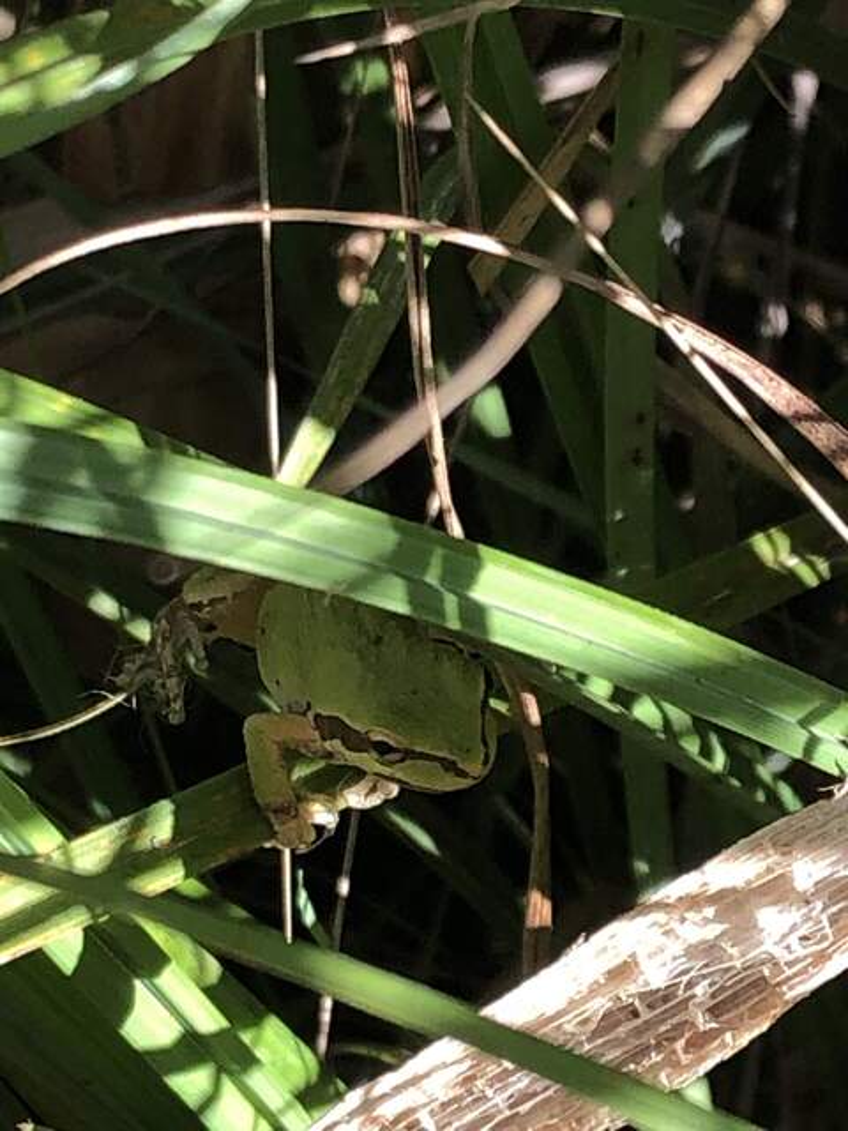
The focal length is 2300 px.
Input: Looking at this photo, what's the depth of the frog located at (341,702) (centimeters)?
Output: The frog located at (341,702) sits 26.8 centimetres from the camera.
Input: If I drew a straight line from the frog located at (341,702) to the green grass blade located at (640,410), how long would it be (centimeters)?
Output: Taking depth into account, the frog located at (341,702) and the green grass blade located at (640,410) are 5.1 centimetres apart.
